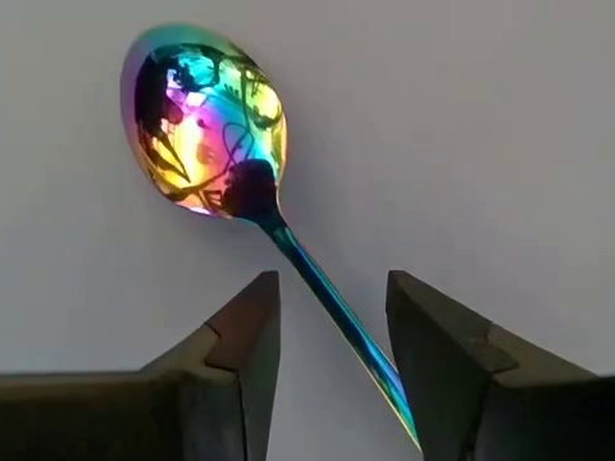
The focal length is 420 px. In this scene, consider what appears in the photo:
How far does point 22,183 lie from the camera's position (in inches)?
5.16

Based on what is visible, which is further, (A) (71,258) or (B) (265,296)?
(A) (71,258)

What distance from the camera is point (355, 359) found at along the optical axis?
0.419 feet

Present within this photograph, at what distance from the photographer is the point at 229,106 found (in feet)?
0.372

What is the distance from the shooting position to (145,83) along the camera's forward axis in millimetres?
115

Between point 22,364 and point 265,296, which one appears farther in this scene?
point 22,364

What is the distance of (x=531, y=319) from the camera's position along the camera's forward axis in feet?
0.414

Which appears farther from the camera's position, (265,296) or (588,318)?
(588,318)

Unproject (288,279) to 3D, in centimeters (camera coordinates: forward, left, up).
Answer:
(12.9, 0.6, -1.5)

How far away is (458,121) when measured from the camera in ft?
0.415

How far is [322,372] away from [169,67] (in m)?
0.100

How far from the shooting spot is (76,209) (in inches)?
5.13

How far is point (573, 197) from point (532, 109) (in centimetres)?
2.9

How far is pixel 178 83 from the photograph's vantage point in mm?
113

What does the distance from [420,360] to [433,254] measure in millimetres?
49

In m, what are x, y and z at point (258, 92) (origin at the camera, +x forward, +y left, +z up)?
(0.116, 0.014, 0.039)

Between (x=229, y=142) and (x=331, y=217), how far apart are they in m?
0.038

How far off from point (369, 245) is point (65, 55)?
115 millimetres

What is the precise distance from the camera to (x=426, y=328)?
81 millimetres

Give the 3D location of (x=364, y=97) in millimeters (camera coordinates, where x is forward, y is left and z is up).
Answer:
(128, -17, 41)

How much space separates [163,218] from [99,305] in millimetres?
35
